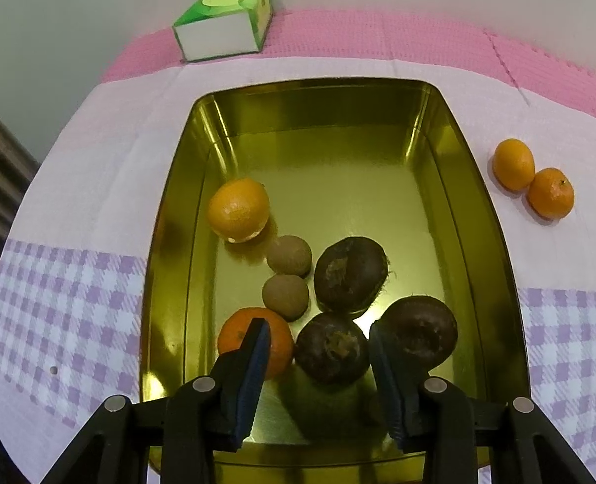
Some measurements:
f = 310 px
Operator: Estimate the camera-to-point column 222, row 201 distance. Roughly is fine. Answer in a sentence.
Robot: The camera sees point column 222, row 201 at a depth of 0.16 meters.
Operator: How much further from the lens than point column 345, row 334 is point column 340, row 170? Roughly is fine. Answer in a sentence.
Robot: From the camera, point column 340, row 170 is more distant than point column 345, row 334 by 0.07 meters.
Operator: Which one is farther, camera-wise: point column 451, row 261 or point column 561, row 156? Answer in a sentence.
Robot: Out of point column 451, row 261 and point column 561, row 156, the one further from the camera is point column 561, row 156.
